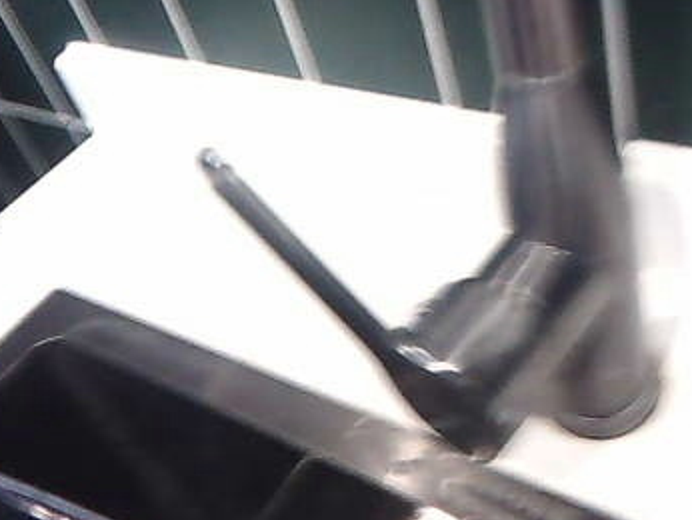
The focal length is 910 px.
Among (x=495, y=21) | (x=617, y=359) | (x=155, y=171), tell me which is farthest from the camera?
(x=155, y=171)

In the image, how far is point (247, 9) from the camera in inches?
16.66

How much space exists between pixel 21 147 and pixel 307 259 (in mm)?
504

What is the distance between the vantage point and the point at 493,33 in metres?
0.229

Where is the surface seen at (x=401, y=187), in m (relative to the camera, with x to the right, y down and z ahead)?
(0.026, -0.034, 0.425)

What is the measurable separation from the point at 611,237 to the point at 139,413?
21.7 centimetres

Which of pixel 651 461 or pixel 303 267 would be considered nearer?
pixel 303 267

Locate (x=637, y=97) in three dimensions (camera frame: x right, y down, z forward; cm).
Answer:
(10.5, -5.9, 32.2)

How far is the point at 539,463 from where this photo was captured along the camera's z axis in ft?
1.026

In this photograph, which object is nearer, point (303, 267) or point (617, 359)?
point (303, 267)

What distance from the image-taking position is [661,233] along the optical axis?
343 millimetres

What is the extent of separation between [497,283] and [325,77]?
0.656 ft

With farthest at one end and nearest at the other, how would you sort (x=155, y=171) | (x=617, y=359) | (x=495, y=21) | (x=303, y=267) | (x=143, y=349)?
1. (x=155, y=171)
2. (x=143, y=349)
3. (x=617, y=359)
4. (x=303, y=267)
5. (x=495, y=21)

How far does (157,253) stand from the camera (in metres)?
0.466

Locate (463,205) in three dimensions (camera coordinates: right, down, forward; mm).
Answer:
(52, -25, 404)

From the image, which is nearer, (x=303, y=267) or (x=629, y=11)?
(x=303, y=267)

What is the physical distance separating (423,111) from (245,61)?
0.349 feet

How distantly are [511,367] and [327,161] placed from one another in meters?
0.226

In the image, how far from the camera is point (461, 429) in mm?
244

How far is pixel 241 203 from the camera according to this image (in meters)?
0.245

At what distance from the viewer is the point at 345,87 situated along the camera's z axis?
418 mm

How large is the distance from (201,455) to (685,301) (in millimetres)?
197

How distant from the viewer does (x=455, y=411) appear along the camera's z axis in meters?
0.240
